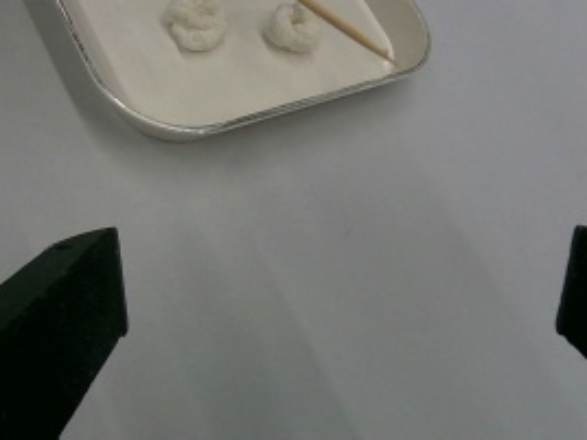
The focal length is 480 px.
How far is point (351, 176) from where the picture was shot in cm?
19.1

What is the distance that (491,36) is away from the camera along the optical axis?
267 millimetres

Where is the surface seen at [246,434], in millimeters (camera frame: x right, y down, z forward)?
(-14, 63, 140)

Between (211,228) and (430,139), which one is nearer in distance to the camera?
(211,228)

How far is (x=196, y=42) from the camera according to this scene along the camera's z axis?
175 millimetres

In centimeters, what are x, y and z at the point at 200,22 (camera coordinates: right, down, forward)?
(-3.5, -7.3, 17.5)

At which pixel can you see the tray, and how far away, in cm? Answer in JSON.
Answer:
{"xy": [152, 128], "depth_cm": 14.7}

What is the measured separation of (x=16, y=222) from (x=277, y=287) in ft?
0.27

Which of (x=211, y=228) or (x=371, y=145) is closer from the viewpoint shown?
(x=211, y=228)

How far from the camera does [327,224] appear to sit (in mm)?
178

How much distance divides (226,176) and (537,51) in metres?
0.22

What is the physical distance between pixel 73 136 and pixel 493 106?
0.20m

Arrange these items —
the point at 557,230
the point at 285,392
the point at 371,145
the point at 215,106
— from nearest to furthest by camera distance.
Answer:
the point at 285,392 → the point at 215,106 → the point at 371,145 → the point at 557,230

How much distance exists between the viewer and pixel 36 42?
0.16 metres

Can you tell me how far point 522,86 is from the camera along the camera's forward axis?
260 millimetres

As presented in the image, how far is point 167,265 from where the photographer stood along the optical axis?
149 millimetres

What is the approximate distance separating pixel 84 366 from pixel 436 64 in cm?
21.8

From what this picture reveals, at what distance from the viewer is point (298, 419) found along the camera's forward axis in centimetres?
14.7
